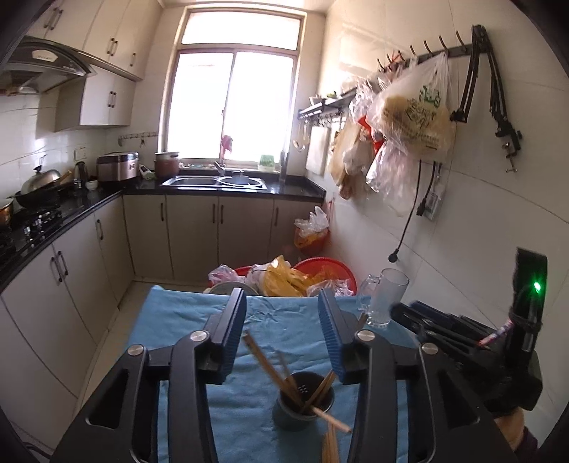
> Is the surface at 302,199 or is the surface at 142,338 the farther one from the camera? Answer in JSON.
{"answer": "surface at 302,199"}
> Do you think the surface at 144,138 or the surface at 274,347 is closer to the camera? Answer in JSON.
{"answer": "surface at 274,347"}
> What is the depth value of the surface at 280,266, in inches? Answer in JSON.
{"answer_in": 35.5}
> Say which is more distant from the camera: the surface at 232,180 or the surface at 348,175. Answer in JSON.
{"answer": "surface at 232,180"}
> I'm wondering how far the surface at 302,199 is from the surface at 232,180. I need it in inches. Answer in JSON.
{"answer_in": 21.8}
> Please determine how far apart the surface at 274,347 and the surface at 144,138 are. I need it in inches. Answer in JSON.
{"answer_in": 77.9}
